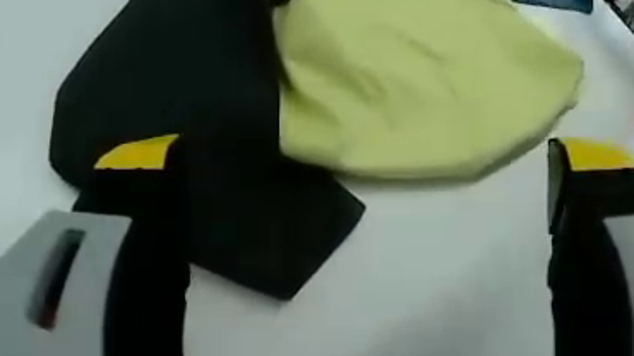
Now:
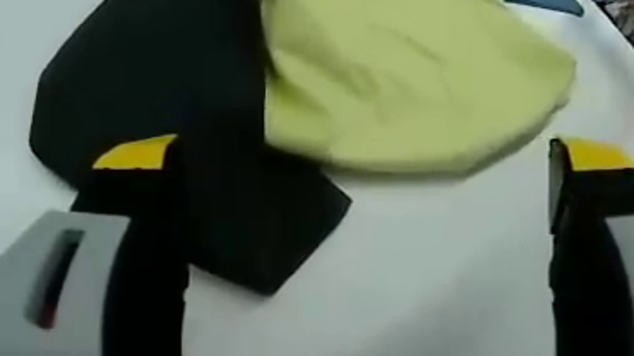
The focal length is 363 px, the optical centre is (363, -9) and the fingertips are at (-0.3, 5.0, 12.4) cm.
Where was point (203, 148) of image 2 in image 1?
[208, 152]
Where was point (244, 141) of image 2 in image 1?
[260, 152]
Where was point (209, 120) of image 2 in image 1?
[217, 126]
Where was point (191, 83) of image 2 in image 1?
[204, 94]
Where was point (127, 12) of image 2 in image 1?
[141, 25]
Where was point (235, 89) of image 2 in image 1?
[246, 99]
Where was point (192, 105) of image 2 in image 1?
[200, 111]
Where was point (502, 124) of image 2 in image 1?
[511, 127]
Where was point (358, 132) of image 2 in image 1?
[369, 139]
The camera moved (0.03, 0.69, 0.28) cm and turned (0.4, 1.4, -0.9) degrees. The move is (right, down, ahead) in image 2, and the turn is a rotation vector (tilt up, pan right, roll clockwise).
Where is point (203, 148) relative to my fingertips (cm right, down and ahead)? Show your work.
Same point in image 1: (208, 152)
Lens distortion: too large to triangulate
Estimated depth ≈ 13.2 cm
Right of the camera ≈ -6.8 cm
Down from the camera ≈ 6.6 cm
From the fingertips = (right, down, depth) − fingertips = (-6.8, 6.6, 13.2) − (-0.3, 5.0, 12.4) = (-6.5, 1.6, 0.8) cm
Between the fingers? no
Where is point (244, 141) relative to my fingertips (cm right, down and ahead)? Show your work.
Same point in image 1: (260, 152)
Lens distortion: too large to triangulate
Estimated depth ≈ 14.4 cm
Right of the camera ≈ -5.3 cm
Down from the camera ≈ 6.6 cm
From the fingertips = (right, down, depth) − fingertips = (-5.3, 6.6, 14.4) − (-0.3, 5.0, 12.4) = (-5.0, 1.6, 2.0) cm
Between the fingers? no
